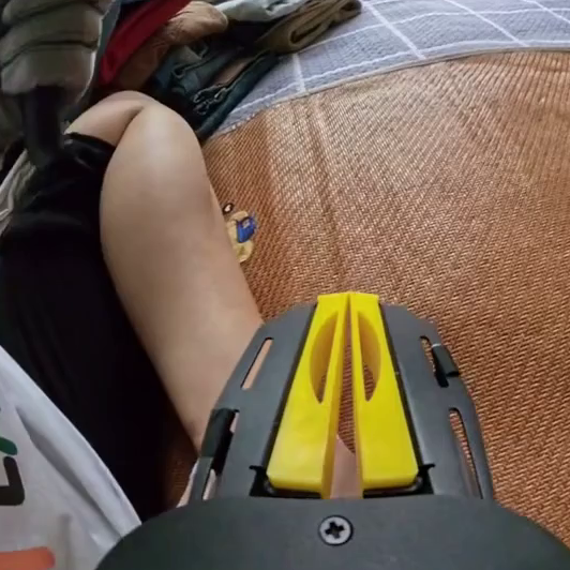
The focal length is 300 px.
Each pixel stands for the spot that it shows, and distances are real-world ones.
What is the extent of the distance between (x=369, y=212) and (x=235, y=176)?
237 millimetres

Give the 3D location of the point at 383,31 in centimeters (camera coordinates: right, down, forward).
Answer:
(18.6, -59.0, 52.3)

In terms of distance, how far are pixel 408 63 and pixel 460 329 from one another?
49.3 centimetres

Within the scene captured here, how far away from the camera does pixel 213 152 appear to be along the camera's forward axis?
1.696ft

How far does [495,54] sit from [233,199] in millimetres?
546

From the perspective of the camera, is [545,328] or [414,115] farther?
[414,115]

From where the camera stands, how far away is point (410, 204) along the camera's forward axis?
0.308m

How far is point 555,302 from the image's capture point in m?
0.201

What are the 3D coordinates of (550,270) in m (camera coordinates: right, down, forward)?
(0.254, -0.018, 0.213)

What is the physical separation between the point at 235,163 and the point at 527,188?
42.7 cm

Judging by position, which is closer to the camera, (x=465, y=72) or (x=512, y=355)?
(x=512, y=355)

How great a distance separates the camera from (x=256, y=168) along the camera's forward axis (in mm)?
445

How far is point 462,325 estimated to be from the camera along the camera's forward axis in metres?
0.235

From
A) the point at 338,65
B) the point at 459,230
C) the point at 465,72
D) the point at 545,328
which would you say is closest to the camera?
the point at 545,328

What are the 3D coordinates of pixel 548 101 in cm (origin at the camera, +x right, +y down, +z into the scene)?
(37.5, -29.4, 28.3)

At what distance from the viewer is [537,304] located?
209 millimetres

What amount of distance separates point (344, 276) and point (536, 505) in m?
0.286

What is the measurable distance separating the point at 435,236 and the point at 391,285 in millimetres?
72

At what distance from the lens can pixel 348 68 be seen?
0.487 m

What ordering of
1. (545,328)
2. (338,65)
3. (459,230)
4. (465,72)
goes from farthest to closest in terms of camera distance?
(338,65)
(465,72)
(459,230)
(545,328)

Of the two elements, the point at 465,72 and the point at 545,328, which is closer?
the point at 545,328

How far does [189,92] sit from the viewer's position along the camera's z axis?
51.2cm

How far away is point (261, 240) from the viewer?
37.6cm
